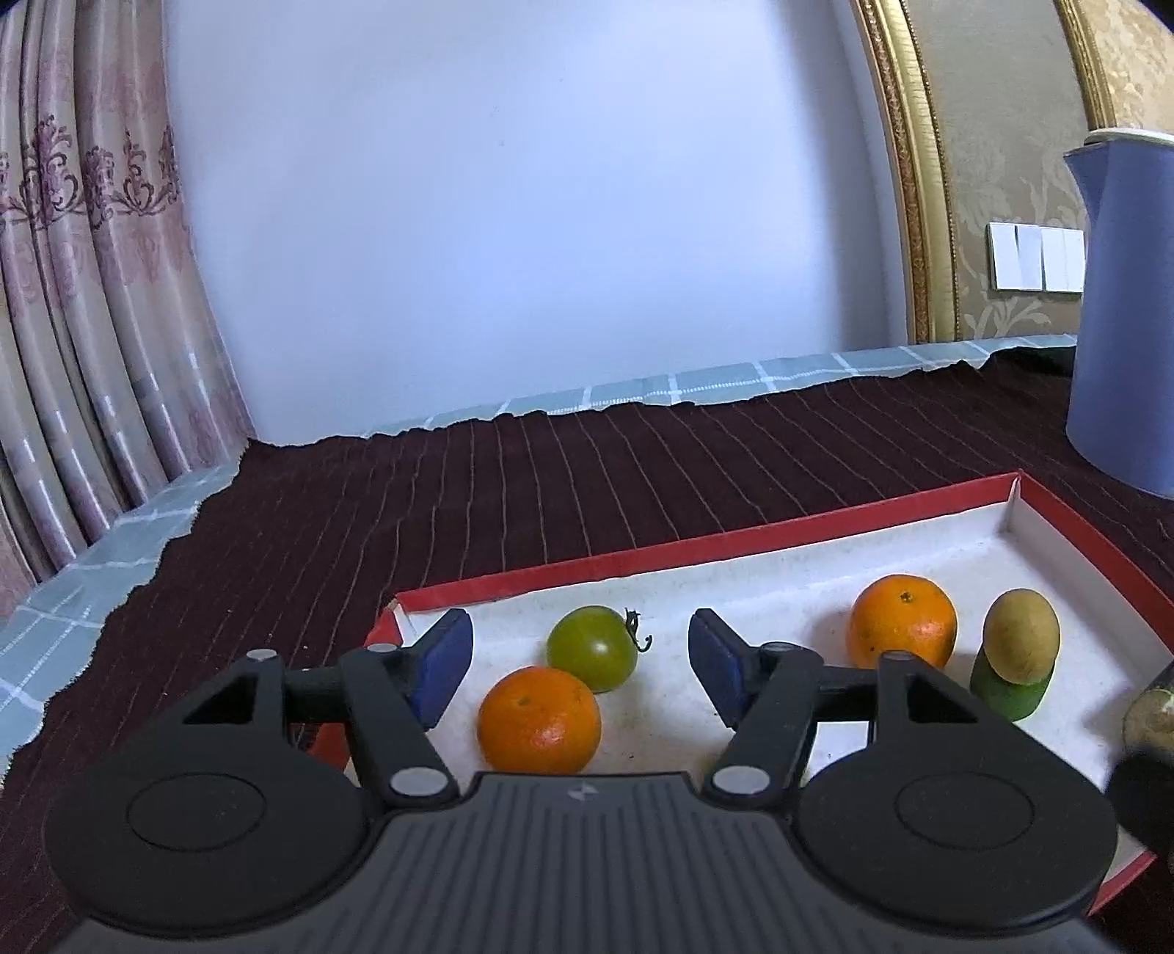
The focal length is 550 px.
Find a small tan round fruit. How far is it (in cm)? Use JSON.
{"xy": [1021, 630], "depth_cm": 12.2}
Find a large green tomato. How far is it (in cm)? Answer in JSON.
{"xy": [593, 643], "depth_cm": 19.7}
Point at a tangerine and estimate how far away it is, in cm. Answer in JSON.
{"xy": [540, 717], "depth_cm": 16.7}
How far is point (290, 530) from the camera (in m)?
0.404
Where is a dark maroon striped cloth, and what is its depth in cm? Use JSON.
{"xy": [291, 561], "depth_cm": 35.7}
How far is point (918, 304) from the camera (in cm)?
57.6
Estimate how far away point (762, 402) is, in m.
0.436
